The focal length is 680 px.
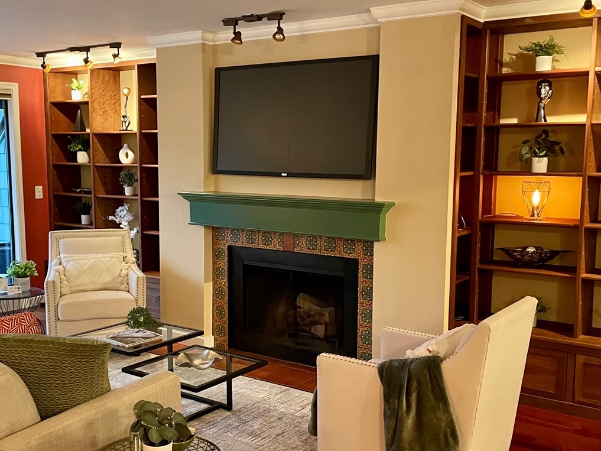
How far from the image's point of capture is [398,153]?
4673 millimetres

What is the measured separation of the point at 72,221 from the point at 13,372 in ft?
16.0

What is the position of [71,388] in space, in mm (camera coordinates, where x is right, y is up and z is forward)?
(-931, -661, 2728)

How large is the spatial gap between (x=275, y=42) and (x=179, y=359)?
2550mm

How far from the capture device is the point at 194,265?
5731 mm

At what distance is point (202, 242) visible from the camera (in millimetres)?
5662

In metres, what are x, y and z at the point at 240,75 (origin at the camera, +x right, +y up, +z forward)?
(-0.48, 1.18, 5.45)

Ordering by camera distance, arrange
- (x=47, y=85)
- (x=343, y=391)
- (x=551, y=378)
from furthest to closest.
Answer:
(x=47, y=85) → (x=551, y=378) → (x=343, y=391)

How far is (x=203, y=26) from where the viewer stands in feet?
17.1

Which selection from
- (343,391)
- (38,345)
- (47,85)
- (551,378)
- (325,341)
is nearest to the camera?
(38,345)

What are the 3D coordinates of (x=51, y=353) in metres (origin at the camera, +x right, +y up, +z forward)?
(-0.98, -0.51, 2.64)

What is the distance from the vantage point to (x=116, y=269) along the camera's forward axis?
5.77 meters

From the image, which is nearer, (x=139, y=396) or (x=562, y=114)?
(x=139, y=396)

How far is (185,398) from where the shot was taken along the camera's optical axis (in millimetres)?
4487

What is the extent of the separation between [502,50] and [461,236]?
4.31 ft

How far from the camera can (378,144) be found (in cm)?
474

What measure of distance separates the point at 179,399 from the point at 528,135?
122 inches

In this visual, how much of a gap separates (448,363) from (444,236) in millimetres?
1721

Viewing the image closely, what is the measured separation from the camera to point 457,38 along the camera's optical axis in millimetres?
4385

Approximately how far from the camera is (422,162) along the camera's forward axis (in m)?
4.58

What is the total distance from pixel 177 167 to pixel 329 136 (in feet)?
4.84

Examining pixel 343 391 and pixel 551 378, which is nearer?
pixel 343 391
